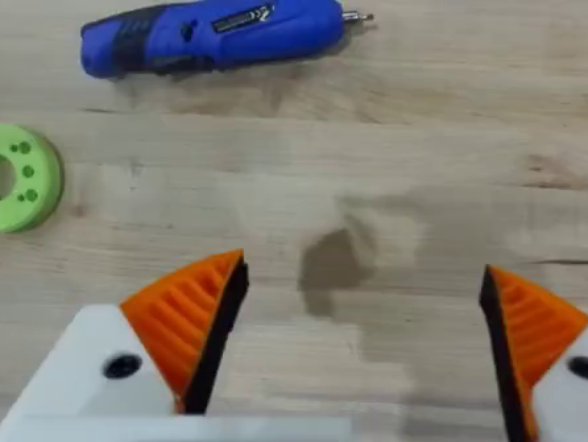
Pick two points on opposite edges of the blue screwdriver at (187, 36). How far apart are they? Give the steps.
Real size ≈ 22.0 cm
Endpoints: (82, 46), (361, 21)
Size in the image = √((361 − 82)² + (46 − 21)²) = 280 px
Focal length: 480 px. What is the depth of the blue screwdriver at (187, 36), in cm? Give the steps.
Distance = focal length × real size ÷ size in the image = 480 × 22.0 ÷ 280 = 37.7 cm
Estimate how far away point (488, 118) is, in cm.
39.1
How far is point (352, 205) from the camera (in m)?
0.39
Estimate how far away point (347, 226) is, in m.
0.39
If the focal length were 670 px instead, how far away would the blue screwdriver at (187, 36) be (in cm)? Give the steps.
Distance = focal length × real size ÷ size in the image = 670 × 22.0 ÷ 280 = 52.6 cm
